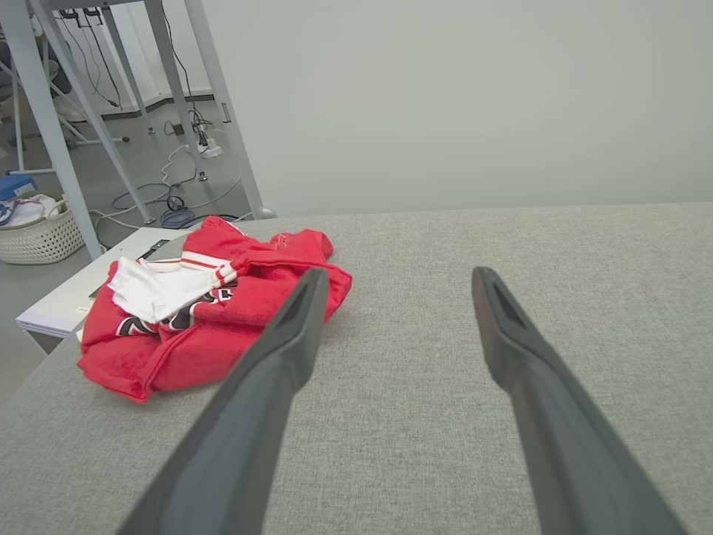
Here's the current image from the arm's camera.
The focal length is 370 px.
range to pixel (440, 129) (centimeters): 61.4
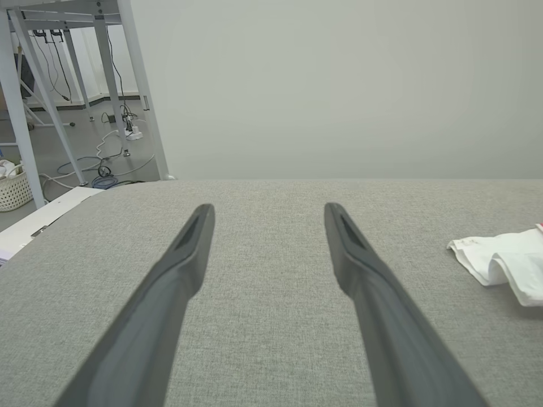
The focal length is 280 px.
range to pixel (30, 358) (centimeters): 20.8
